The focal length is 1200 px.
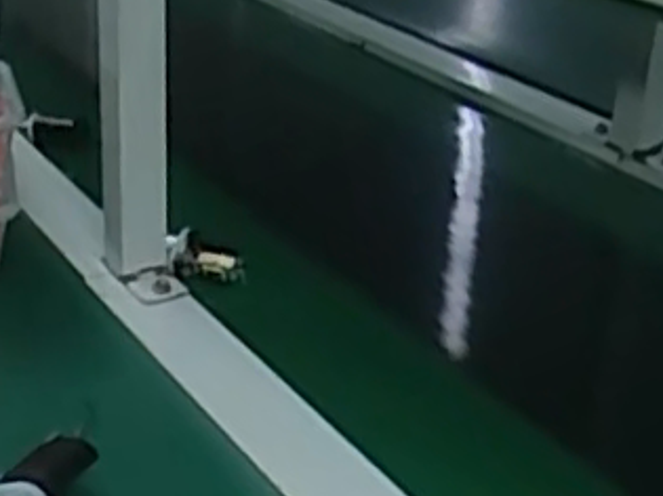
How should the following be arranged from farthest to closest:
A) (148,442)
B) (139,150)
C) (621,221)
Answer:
1. (621,221)
2. (139,150)
3. (148,442)

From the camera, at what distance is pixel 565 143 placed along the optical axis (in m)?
0.998

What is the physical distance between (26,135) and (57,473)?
0.459 m

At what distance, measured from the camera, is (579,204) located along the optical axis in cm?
96.5

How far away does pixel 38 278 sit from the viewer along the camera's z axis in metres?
0.704

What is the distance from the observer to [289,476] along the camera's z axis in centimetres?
57.4

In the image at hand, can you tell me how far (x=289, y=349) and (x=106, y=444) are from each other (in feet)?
0.798

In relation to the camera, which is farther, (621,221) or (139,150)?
(621,221)

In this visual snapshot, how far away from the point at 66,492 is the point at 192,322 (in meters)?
0.194

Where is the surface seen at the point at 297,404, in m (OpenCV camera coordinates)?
(-0.018, 0.082, 0.631)

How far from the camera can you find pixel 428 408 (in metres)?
0.782

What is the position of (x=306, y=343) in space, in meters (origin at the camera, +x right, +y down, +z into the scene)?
(-0.017, 0.063, 0.795)

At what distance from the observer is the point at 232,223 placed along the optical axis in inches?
30.76

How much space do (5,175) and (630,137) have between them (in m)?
0.489

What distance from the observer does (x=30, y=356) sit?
2.078 feet

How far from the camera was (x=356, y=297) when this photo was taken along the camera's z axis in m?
0.815

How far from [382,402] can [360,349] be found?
38 mm

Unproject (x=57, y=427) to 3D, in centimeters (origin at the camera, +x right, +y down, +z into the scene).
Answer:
(-13.0, 8.5, 56.4)

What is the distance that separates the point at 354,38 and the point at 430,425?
0.533m

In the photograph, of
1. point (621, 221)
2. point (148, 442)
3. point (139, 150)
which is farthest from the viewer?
point (621, 221)

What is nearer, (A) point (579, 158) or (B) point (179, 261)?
(B) point (179, 261)

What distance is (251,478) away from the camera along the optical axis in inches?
21.99
